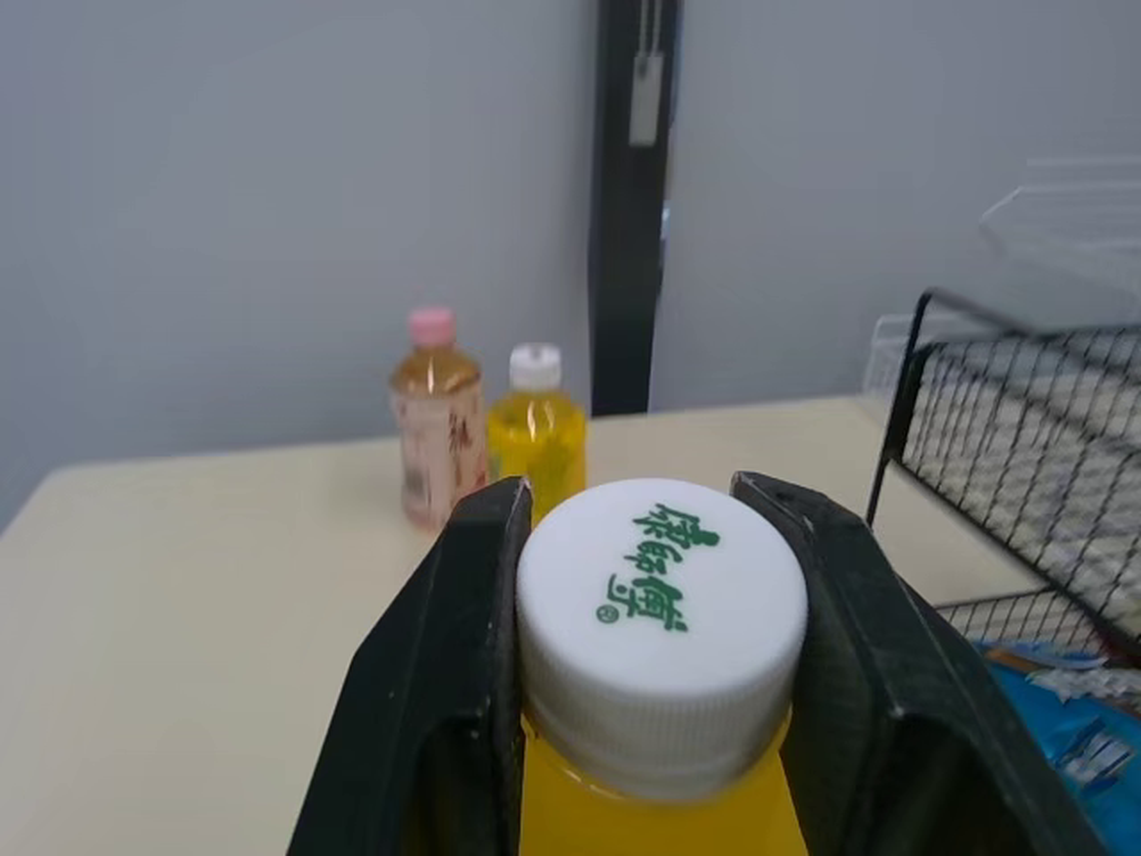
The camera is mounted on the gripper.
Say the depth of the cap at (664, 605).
Approximately 70 mm.
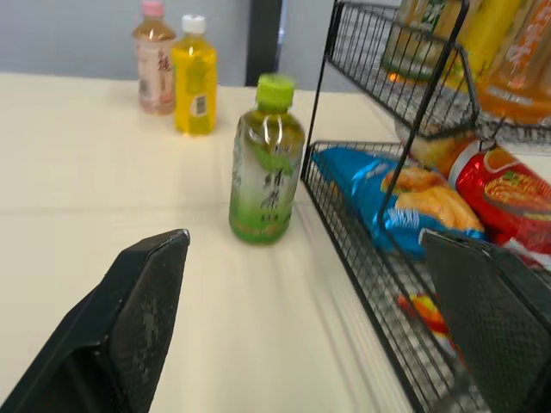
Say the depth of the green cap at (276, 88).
Approximately 262 mm.
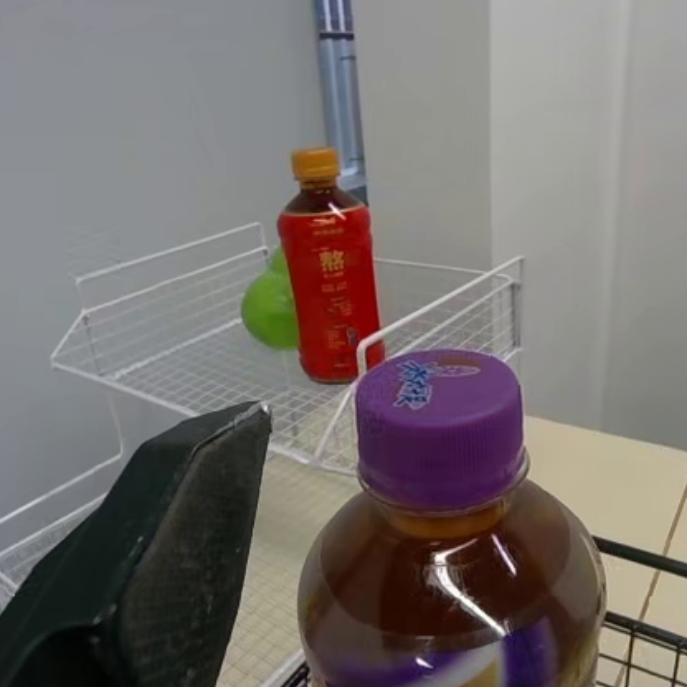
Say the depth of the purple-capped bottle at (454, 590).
Approximately 99 mm.
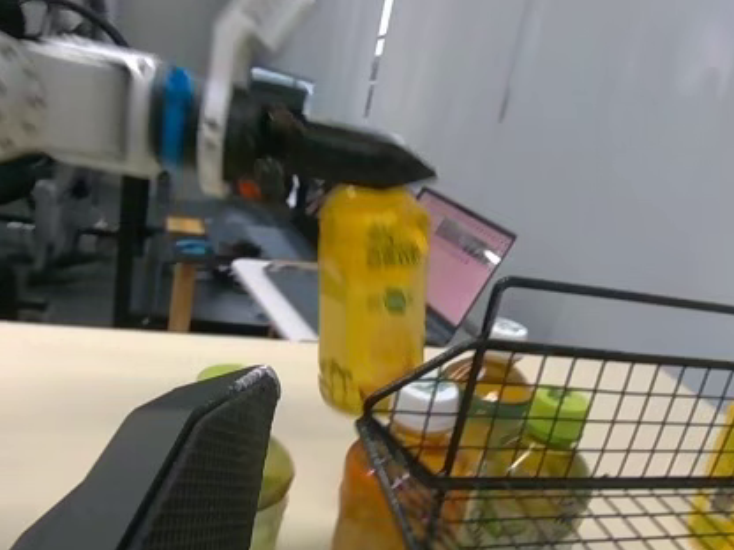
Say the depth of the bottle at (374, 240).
Approximately 324 mm.
